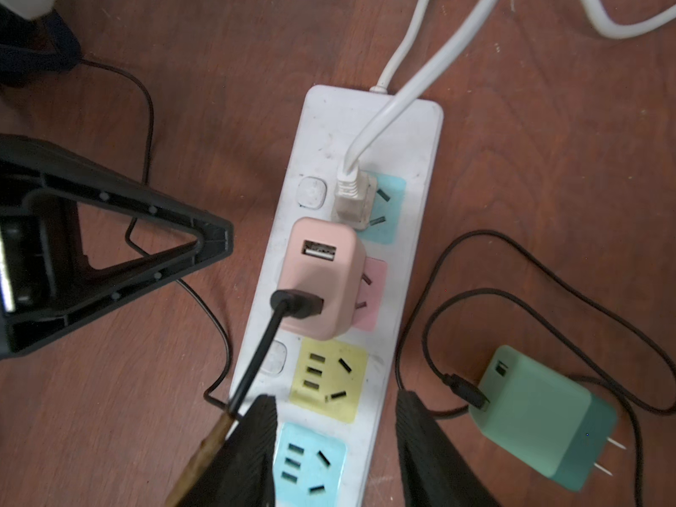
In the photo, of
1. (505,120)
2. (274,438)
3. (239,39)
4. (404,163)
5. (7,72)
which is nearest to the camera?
(274,438)

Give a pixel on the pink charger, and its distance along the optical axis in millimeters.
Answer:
(320, 277), 99 millimeters

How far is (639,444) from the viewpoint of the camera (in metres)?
0.14

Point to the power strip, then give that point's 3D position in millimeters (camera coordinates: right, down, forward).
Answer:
[333, 114], at (-3, -72, 158)

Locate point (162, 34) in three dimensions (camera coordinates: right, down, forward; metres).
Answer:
(-0.133, -0.155, 0.218)

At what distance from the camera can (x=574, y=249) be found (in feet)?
0.50

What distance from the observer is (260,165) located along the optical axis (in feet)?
0.62

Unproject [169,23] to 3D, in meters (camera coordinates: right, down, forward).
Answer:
(-0.129, -0.164, 0.218)

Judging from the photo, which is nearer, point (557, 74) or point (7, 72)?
point (557, 74)

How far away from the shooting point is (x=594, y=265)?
0.15 meters

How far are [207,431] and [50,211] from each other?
13.8 centimetres

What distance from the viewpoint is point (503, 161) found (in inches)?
6.49

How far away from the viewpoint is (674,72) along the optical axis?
0.15 metres

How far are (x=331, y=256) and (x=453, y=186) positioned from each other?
0.10 m

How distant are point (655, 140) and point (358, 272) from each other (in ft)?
0.60

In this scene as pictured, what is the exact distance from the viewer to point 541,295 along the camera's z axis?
0.15 meters

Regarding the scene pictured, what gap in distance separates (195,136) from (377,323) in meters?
0.17

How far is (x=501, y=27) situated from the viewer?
174mm

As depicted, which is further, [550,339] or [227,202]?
[227,202]
